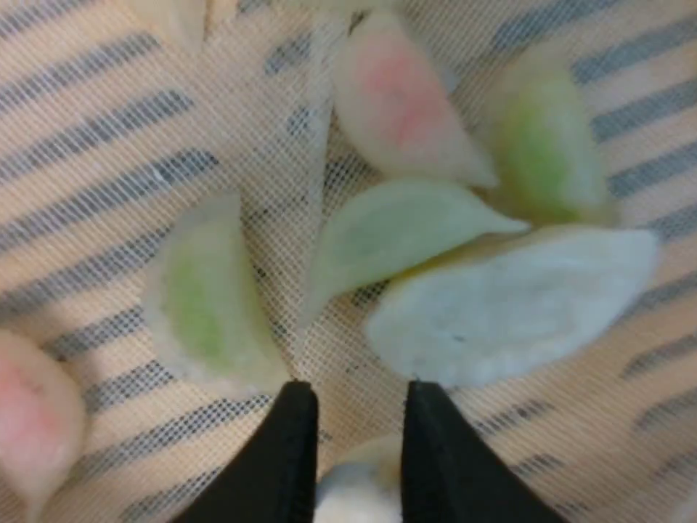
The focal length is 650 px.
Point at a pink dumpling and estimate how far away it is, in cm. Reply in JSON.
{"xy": [400, 102], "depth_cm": 13.6}
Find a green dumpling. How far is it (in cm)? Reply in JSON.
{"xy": [206, 297], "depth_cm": 14.3}
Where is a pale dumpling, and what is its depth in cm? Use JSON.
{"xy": [356, 491], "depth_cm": 12.1}
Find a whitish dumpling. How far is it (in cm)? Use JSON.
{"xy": [512, 304], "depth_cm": 14.3}
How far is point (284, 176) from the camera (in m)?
0.147
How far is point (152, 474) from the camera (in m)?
0.150
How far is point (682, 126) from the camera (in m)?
0.152
